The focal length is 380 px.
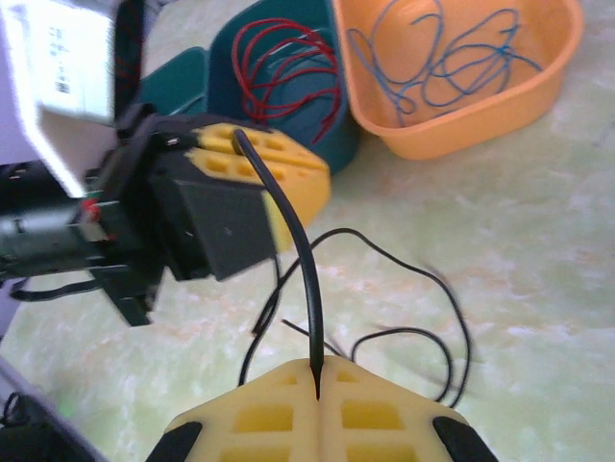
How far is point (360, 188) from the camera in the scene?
358 mm

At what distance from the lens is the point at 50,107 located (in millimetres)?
128

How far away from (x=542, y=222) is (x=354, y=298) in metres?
0.155

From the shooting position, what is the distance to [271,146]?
0.609 feet

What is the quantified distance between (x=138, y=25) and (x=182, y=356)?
334 mm

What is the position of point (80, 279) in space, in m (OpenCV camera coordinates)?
(-0.340, 0.071, 0.548)

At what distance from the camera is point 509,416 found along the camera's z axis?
240mm

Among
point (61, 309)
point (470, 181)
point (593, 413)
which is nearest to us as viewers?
point (593, 413)

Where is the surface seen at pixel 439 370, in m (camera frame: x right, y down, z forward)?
(0.094, 0.100, 0.270)

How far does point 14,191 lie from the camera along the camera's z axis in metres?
0.157

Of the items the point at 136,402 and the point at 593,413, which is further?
the point at 136,402

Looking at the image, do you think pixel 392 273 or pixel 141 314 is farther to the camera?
pixel 392 273

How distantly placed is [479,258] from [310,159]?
172mm

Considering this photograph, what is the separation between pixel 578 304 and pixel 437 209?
0.390ft

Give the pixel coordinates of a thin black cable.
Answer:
[306,260]

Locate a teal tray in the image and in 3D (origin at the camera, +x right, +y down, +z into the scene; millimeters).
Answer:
(336,144), at (23, -76, 329)

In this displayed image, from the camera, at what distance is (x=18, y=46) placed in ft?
0.381

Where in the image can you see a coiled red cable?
[288,58]

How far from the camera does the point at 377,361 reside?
0.294 meters

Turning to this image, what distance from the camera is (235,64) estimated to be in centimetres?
46.7
